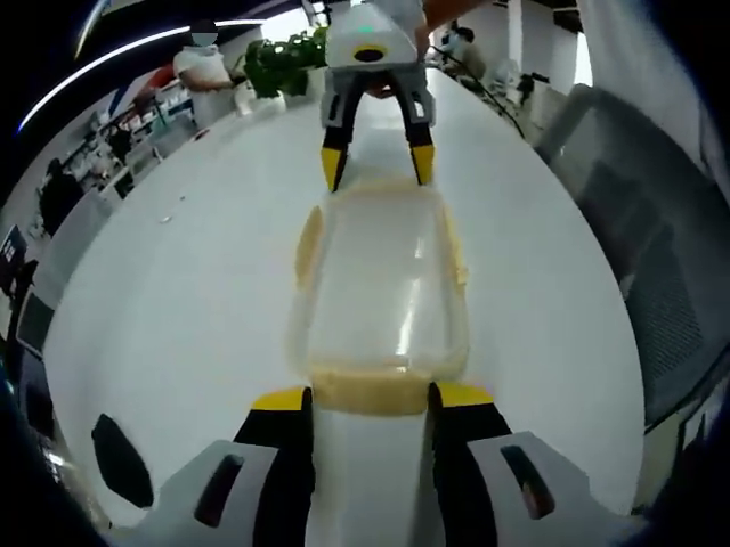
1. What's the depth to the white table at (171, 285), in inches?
approx. 7.5 inches
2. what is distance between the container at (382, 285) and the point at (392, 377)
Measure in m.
approx. 0.067 metres
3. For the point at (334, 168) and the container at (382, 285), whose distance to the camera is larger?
the point at (334, 168)
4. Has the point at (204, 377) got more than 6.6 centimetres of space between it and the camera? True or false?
true
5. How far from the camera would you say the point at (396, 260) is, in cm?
approx. 18.0 centimetres
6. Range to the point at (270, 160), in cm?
approx. 33.1 centimetres
